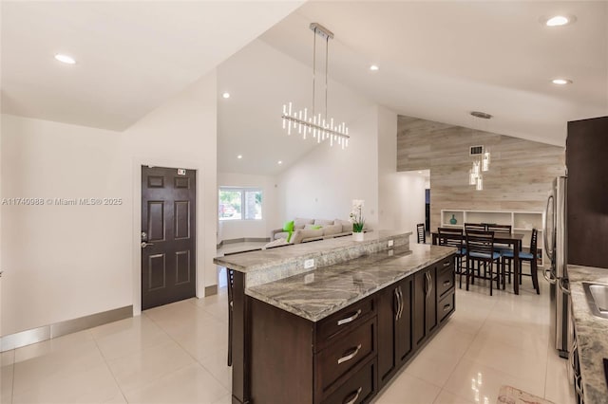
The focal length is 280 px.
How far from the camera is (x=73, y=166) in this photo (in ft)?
10.6

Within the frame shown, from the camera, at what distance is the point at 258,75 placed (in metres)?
5.51

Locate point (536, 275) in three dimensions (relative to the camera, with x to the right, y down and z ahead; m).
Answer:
(3.67, 1.16, 4.44)

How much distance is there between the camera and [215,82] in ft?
14.8

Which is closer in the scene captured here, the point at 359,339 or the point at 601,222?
the point at 359,339

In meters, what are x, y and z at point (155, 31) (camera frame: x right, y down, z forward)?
(-0.74, -0.85, 1.41)

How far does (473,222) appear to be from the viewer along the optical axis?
7.23m

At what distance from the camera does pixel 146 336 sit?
3.13 metres

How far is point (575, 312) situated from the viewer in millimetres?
1465

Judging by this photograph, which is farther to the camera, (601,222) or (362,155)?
(362,155)

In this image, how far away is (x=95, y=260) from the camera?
3412mm

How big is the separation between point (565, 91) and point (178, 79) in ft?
11.8

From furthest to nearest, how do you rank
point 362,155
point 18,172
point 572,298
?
point 362,155 > point 18,172 > point 572,298

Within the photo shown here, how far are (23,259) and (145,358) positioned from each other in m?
1.73

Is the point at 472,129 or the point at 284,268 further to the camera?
the point at 472,129

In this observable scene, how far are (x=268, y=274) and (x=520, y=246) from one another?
14.3ft

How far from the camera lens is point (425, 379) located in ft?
7.64

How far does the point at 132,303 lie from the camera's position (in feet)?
12.1

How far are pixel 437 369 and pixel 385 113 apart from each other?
21.8 ft

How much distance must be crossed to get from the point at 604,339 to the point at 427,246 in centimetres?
251

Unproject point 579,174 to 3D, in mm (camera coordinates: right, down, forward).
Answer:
(2440, -248, 2482)

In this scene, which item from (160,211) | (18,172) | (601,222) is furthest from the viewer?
(160,211)

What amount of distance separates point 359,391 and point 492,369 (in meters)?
1.48
